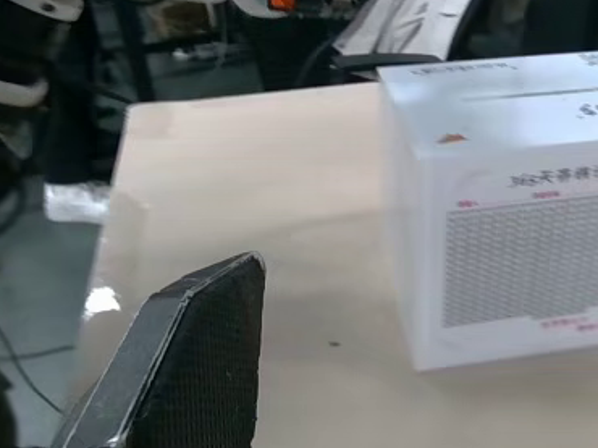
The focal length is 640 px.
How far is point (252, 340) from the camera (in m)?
0.096
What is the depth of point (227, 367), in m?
0.084
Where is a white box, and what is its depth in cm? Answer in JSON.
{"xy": [555, 204], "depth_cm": 32.1}
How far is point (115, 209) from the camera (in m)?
0.495
